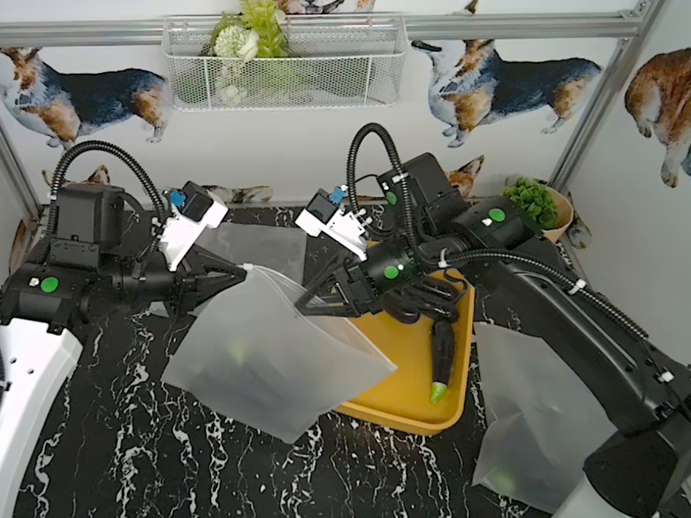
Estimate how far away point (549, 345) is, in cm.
50.8
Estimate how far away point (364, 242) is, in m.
0.652
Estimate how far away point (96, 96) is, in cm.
105.6
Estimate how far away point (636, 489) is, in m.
0.466
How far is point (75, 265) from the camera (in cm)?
53.9
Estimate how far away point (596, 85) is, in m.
1.062
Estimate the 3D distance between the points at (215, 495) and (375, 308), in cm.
44.4
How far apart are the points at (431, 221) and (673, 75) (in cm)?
66.8
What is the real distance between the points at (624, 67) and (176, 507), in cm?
109.4
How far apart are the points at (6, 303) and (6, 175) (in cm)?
77.4
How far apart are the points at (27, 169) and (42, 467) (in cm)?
64.6
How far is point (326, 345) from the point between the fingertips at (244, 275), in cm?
13.0
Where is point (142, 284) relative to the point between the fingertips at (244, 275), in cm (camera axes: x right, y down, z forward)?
-10.4, 0.6, -8.6
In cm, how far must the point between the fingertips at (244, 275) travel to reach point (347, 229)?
13.8
